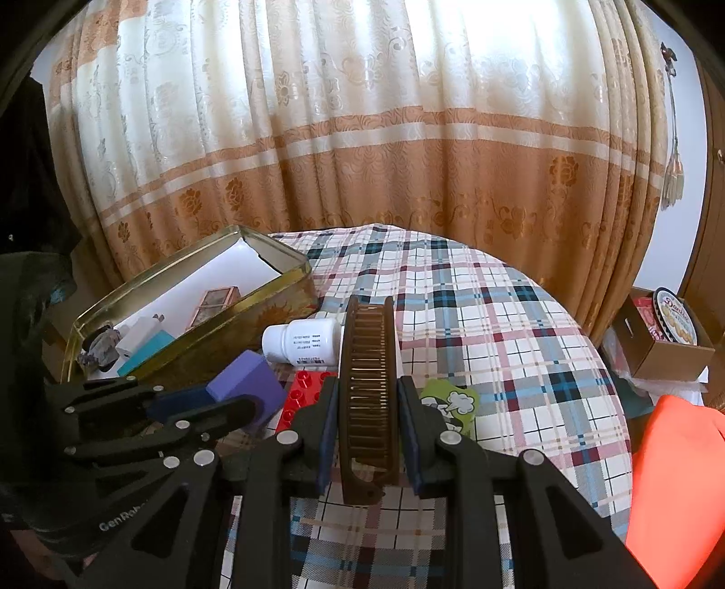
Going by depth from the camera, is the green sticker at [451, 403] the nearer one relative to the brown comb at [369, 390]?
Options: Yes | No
No

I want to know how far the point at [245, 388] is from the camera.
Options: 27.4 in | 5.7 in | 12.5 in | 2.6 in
5.7 in

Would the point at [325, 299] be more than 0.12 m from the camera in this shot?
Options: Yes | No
Yes

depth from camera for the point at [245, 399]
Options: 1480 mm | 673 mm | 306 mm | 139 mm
139 mm

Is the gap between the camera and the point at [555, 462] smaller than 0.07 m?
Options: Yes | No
No

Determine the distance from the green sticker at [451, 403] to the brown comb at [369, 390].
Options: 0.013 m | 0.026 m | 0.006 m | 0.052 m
0.052 m

